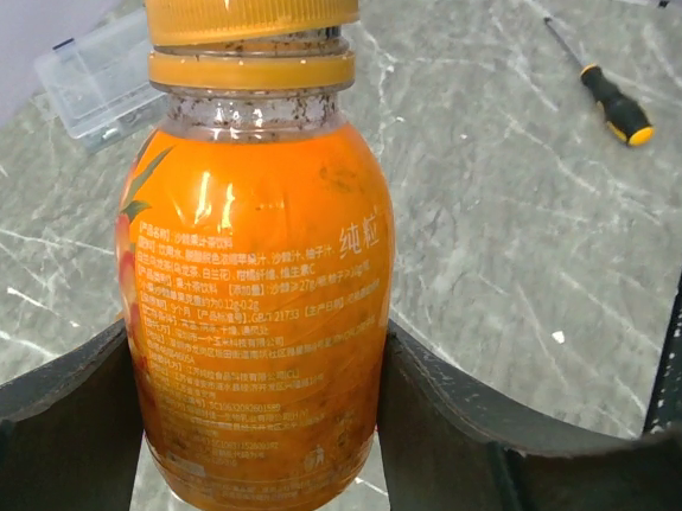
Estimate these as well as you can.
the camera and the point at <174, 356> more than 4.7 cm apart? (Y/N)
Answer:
Y
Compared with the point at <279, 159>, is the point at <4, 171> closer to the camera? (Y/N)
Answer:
N
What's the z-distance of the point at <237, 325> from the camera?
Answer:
9.3 cm
